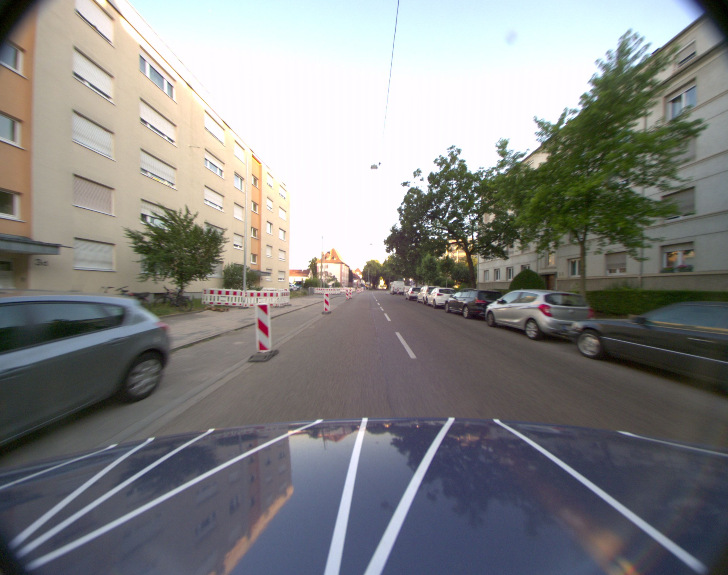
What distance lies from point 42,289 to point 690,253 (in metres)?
31.9

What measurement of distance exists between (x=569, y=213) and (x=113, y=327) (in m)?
15.3

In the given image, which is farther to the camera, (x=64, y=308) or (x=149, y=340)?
(x=149, y=340)

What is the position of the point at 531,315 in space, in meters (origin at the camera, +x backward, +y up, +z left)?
(-7.50, -0.74, -4.87)

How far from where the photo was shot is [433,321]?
455 inches

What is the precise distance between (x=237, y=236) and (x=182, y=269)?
40.4 feet

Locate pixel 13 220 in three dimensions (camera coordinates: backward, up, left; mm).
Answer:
(-9601, 2619, 13198)

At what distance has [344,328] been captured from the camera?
33.1ft

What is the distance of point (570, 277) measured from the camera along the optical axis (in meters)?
22.8

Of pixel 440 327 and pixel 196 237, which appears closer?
pixel 440 327

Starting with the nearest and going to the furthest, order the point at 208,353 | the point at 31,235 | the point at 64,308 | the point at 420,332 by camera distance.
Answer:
the point at 64,308
the point at 208,353
the point at 420,332
the point at 31,235

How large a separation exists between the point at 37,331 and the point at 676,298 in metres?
16.2

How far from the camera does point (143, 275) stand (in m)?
14.3

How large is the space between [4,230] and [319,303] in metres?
17.1

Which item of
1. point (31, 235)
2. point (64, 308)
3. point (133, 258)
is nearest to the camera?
point (64, 308)

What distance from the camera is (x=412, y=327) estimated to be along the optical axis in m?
10.2

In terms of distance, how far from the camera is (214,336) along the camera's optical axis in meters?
8.04

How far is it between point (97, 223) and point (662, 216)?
23.2 metres

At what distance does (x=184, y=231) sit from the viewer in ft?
42.0

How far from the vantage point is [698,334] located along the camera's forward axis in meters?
3.82

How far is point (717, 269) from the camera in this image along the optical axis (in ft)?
42.8

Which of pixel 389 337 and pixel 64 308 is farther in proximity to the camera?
pixel 389 337

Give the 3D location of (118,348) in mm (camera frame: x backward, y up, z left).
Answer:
(-3154, -715, 3042)
